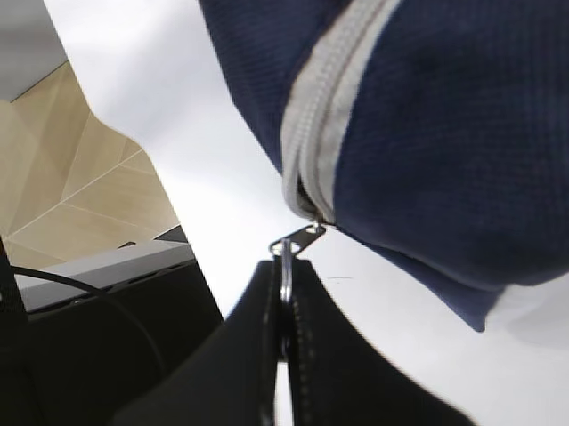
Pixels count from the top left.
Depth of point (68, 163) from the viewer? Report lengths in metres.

Roughly 1.290 metres.

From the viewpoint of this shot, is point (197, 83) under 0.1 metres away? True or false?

False.

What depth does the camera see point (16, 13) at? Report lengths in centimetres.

110.1 centimetres, roughly.

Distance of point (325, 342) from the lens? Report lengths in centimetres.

Approximately 7.8 centimetres.

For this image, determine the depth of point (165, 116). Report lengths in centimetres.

Approximately 30.8 centimetres.

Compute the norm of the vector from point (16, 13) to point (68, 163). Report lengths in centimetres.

Somewhere around 40.9 centimetres.

